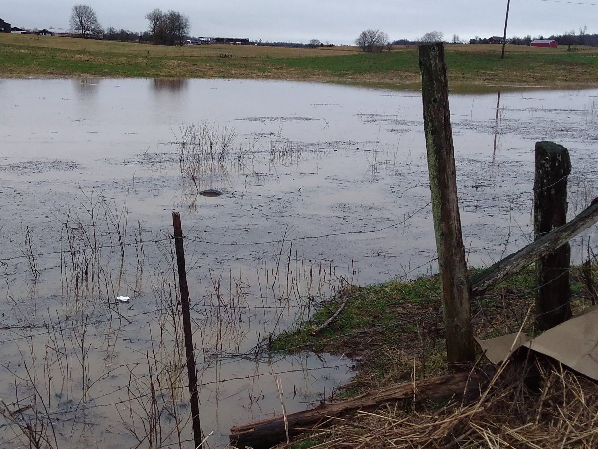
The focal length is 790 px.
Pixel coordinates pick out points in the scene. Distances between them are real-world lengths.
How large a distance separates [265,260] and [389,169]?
785 centimetres

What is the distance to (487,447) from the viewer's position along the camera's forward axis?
413 centimetres

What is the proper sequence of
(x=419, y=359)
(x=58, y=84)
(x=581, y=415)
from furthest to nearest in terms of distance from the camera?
(x=58, y=84), (x=419, y=359), (x=581, y=415)

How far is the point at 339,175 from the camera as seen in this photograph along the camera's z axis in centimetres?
1593

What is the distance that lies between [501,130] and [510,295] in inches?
724

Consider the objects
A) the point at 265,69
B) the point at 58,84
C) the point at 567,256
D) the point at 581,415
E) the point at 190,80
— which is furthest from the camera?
the point at 265,69

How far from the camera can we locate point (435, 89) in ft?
15.2

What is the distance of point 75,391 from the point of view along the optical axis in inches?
238

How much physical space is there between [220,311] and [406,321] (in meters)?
1.83

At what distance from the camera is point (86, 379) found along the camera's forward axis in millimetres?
6220

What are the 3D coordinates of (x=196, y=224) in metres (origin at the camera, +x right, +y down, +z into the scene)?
(-1.49, 0.01, 11.33)

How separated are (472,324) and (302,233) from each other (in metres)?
6.08

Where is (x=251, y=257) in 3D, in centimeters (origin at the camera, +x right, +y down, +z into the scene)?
(-59, 41, 958)

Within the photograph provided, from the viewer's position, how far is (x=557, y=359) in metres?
4.44

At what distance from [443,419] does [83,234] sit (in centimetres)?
691

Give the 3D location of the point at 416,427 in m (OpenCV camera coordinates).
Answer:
(0.64, 1.11, 4.29)

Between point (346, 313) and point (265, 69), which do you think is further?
point (265, 69)

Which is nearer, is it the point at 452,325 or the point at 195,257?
the point at 452,325

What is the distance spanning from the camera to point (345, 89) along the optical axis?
4533cm

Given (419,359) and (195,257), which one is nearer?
(419,359)

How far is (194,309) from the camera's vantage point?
25.2ft

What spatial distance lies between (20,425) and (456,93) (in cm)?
3796

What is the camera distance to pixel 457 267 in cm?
471
